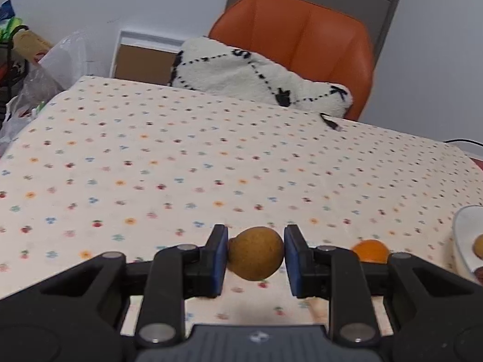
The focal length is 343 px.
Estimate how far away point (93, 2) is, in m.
1.432
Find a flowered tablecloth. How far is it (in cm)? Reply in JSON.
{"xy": [169, 167], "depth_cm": 32.8}
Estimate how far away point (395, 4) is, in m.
1.671
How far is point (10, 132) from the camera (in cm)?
117.8
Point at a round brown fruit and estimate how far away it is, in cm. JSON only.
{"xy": [255, 252], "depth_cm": 13.0}
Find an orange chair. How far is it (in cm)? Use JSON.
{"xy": [298, 38], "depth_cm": 97.4}
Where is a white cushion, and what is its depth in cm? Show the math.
Pixel: (252, 75)
Opposite edges: (175, 59), (350, 93)
Size in the image = sqrt((350 - 175)^2 + (93 - 59)^2) = 178 px
True size: about 47.4 cm
Depth = focal length * true size / size in the image = 343 * 47.4 / 178 = 91.3 cm
